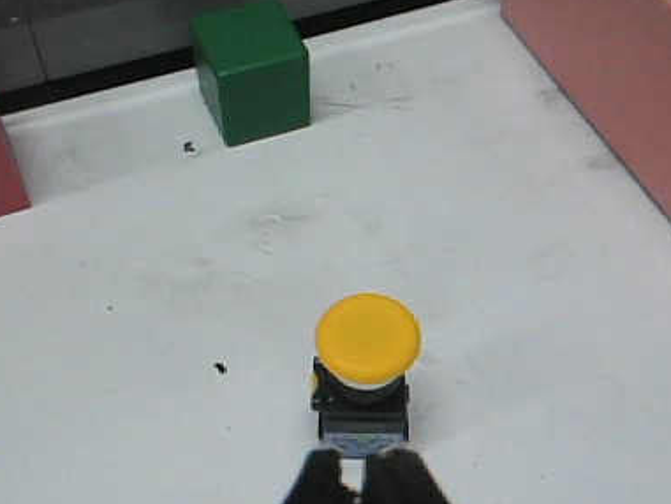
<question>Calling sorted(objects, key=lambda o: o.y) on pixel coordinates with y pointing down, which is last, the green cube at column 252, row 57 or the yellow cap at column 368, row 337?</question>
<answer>the yellow cap</answer>
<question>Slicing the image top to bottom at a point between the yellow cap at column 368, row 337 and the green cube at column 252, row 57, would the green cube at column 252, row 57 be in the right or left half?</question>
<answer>left</answer>
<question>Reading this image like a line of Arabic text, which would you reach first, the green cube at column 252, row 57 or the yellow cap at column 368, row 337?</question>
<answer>the yellow cap</answer>
